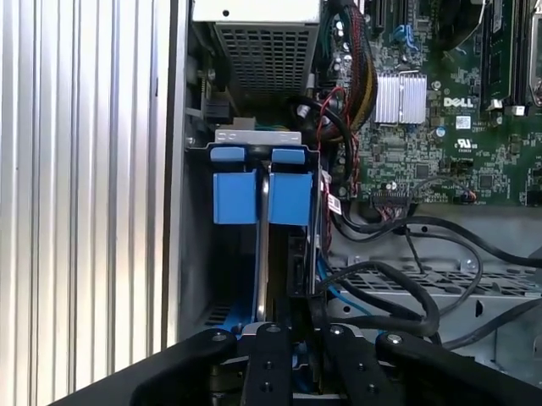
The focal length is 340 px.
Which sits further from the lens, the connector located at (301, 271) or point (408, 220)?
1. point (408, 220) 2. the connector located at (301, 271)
1
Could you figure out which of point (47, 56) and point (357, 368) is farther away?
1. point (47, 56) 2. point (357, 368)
1
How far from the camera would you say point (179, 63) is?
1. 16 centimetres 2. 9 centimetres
1
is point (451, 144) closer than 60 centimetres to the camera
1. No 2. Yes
2
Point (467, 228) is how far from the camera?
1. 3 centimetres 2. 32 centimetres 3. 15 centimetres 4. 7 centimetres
2
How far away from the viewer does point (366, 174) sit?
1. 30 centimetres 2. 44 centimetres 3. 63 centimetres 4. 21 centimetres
1
